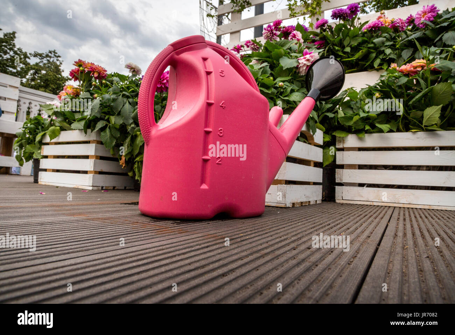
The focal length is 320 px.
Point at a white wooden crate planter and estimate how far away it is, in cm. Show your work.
Position in the image: (81, 163)
Edge pixels: (41, 151), (132, 178)
Apparent size = sqrt((132 - 41)**2 + (178 - 151)**2) = 95 px
True size ~ 33.2 cm
Depth = focal length * true size / apparent size = 320 * 33.2 / 95 = 111.8 cm
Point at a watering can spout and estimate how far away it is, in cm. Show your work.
Position in the image: (290, 130)
Edge pixels: (267, 181), (336, 60)
Apparent size = sqrt((336 - 267)**2 + (181 - 60)**2) = 139 px
True size ~ 29.9 cm
Depth = focal length * true size / apparent size = 320 * 29.9 / 139 = 68.8 cm
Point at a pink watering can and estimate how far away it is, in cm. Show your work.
Position in the image: (216, 131)
Edge pixels: (139, 208), (327, 57)
Apparent size = sqrt((327 - 139)**2 + (208 - 57)**2) = 241 px
True size ~ 40.9 cm
Depth = focal length * true size / apparent size = 320 * 40.9 / 241 = 54.3 cm
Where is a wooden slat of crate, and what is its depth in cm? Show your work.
Position in the image: (84, 180)
Edge pixels: (38, 177), (133, 182)
Apparent size = sqrt((133 - 38)**2 + (182 - 177)**2) = 95 px
True size ~ 32.9 cm
Depth = focal length * true size / apparent size = 320 * 32.9 / 95 = 110.8 cm
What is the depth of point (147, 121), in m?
0.526
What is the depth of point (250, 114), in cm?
55.6
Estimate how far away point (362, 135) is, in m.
0.917
